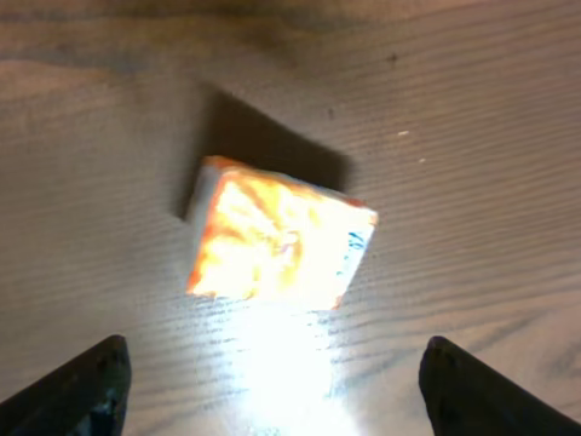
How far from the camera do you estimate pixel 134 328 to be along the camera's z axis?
200mm

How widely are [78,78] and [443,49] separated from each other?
0.165 m

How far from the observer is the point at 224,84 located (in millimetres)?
174

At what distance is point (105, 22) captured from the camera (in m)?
0.158

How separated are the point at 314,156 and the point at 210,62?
0.064 metres

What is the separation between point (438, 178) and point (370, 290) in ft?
0.227

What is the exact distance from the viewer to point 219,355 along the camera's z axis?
8.42 inches

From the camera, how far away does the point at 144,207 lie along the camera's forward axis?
0.183 metres

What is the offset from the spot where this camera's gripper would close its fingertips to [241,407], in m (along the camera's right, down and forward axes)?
(-0.024, 0.076, 0.131)

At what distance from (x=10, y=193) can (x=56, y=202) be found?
0.020 m

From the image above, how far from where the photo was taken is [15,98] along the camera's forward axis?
0.160 meters

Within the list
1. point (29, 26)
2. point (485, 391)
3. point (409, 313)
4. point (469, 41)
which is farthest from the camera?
point (409, 313)

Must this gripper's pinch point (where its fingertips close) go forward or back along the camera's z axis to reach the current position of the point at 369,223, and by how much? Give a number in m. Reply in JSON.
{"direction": "forward", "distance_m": 0.078}

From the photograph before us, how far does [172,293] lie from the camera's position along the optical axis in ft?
0.650

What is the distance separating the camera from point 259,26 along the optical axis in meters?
0.170

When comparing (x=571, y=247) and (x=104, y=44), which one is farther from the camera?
(x=571, y=247)

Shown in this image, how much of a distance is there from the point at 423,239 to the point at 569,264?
0.319ft

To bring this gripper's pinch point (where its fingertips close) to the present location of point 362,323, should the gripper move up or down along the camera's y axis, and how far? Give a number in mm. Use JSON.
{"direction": "down", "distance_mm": 26}

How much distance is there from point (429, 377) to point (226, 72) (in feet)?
0.469

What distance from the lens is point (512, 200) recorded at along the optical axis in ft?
0.712

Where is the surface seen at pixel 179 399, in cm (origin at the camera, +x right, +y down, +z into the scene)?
(-6.2, 10.2, 21.8)

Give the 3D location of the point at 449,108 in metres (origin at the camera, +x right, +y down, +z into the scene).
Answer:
(0.078, -0.054, 0.195)

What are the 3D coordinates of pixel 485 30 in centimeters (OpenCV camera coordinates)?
(9.1, -8.8, 18.7)

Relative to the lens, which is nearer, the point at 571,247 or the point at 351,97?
the point at 351,97

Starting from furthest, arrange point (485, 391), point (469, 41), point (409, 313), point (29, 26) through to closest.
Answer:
1. point (409, 313)
2. point (469, 41)
3. point (29, 26)
4. point (485, 391)

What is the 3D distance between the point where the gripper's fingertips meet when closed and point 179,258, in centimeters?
11.1

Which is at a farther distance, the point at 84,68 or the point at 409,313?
the point at 409,313
